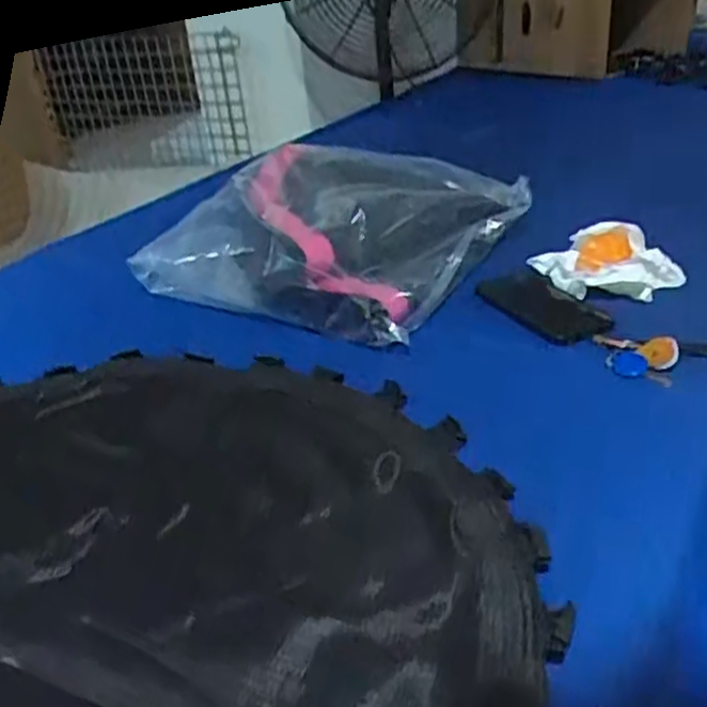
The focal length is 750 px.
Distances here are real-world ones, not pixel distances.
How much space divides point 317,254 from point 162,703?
21.29 inches

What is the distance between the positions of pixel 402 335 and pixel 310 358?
0.15 meters

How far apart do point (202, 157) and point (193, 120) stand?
0.462 feet

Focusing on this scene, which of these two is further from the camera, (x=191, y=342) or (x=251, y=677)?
(x=191, y=342)

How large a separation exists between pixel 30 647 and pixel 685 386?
0.57m

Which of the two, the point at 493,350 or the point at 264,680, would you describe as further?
the point at 493,350

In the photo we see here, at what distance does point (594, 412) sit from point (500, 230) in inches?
13.64

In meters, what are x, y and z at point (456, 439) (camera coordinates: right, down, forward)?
(0.089, 0.074, 0.646)

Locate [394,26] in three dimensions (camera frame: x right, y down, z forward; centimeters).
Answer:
(10.6, -84.4, 193.2)

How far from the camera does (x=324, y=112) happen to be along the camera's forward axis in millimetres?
2164

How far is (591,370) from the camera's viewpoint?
707 millimetres

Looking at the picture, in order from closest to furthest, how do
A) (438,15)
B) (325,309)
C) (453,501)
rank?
(453,501), (325,309), (438,15)

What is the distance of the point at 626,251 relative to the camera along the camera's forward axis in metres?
0.85

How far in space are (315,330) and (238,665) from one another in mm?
446

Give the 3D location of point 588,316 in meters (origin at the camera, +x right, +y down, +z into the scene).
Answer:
(0.271, -0.042, 0.863)

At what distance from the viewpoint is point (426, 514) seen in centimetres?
54.1

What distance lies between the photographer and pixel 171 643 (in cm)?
48.1

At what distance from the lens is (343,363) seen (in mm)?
843

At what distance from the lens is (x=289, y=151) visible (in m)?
1.01

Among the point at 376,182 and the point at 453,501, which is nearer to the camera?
the point at 453,501

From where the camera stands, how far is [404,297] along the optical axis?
79.1 centimetres

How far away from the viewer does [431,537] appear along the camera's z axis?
52.8 centimetres

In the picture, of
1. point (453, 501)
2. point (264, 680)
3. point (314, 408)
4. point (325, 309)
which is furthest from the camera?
point (325, 309)
